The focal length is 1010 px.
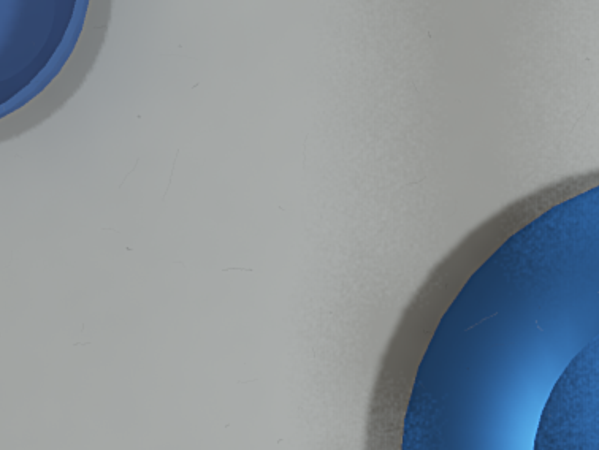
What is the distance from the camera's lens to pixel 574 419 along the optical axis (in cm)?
34.8

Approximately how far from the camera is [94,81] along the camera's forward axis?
40.8cm

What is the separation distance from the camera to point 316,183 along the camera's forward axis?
0.38m

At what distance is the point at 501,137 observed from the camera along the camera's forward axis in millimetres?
372

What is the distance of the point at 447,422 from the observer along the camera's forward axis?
34.9cm

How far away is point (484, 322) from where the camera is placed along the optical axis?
0.35 m

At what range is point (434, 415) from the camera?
0.35m

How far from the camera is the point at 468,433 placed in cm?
34.8

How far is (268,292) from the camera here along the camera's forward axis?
0.38 m

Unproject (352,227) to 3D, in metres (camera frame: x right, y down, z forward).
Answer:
(0.020, 0.001, 0.379)
